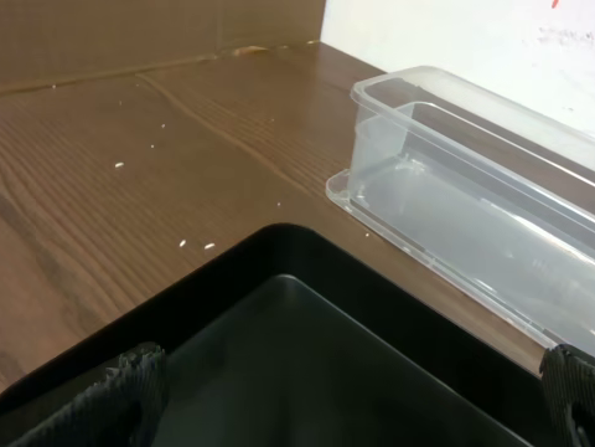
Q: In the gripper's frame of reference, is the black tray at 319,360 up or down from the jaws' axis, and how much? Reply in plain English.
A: The TCP, moving up or down in the tool frame to center on the black tray at 319,360, needs to go 10.6 cm down.
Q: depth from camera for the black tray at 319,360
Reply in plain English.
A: I'd say 23.9 cm.
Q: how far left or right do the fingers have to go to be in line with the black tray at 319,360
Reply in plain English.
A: 2.1 cm left to line up with the black tray at 319,360.
